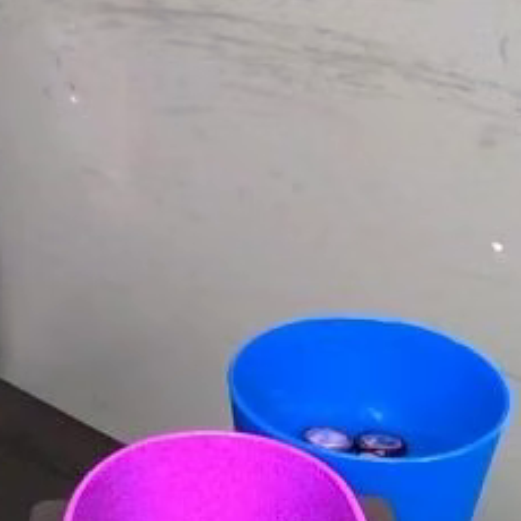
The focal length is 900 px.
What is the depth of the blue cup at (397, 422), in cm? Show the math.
True size: about 6.3 cm
Endpoints: (282, 325), (479, 492)
Apparent size = sqrt((479 - 282)^2 + (492 - 325)^2) = 258 px
Depth = focal length * true size / apparent size = 900 * 6.3 / 258 = 22.0 cm
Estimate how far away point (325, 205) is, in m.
0.666
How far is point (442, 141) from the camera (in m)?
0.583
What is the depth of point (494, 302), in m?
0.596
